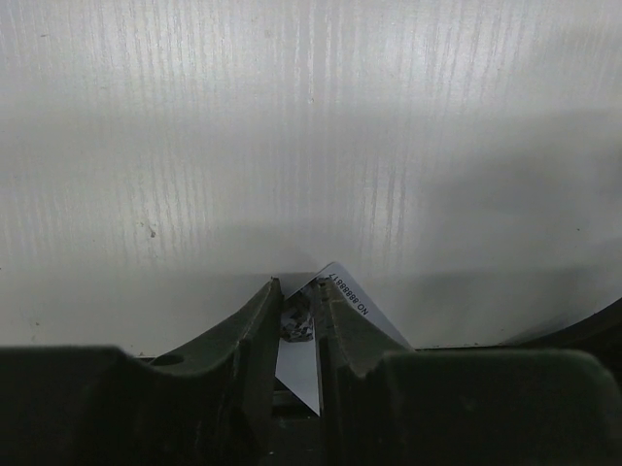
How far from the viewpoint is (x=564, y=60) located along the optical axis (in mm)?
138

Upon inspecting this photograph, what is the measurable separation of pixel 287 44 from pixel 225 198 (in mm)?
56

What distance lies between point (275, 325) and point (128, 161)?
3.08 inches

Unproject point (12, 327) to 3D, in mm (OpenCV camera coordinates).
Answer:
(-115, 34, 144)

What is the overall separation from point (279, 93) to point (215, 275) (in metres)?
0.07

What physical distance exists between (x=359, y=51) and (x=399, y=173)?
4.5cm

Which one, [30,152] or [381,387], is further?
[30,152]

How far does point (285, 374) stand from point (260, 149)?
96mm

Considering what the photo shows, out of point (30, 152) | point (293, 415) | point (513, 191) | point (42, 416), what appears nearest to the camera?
point (42, 416)

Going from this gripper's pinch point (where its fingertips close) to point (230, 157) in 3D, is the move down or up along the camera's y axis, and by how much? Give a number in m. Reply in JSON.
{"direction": "up", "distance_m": 0.047}

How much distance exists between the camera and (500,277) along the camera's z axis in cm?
16.3

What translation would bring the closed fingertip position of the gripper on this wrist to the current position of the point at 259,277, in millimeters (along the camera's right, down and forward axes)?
(-15, -3, 0)

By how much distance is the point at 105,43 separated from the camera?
118 mm

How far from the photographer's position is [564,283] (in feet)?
0.55

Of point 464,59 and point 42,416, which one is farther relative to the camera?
point 464,59

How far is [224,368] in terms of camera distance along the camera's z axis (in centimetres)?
6.6

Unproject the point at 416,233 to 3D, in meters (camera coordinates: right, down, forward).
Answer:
(0.041, -0.002, 0.152)

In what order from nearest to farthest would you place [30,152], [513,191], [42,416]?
[42,416] → [30,152] → [513,191]

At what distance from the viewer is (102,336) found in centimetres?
14.9

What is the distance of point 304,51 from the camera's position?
126mm

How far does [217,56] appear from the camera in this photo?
0.405 ft

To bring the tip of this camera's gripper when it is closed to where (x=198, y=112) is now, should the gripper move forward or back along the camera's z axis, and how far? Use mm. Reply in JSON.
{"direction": "back", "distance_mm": 21}

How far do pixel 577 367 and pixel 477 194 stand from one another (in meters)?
0.13

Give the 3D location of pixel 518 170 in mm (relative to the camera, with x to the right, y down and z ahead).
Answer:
(81, -27, 149)

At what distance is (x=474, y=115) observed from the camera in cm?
14.0

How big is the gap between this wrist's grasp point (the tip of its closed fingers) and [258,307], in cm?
4.1

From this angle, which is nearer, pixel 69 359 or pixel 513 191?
pixel 69 359
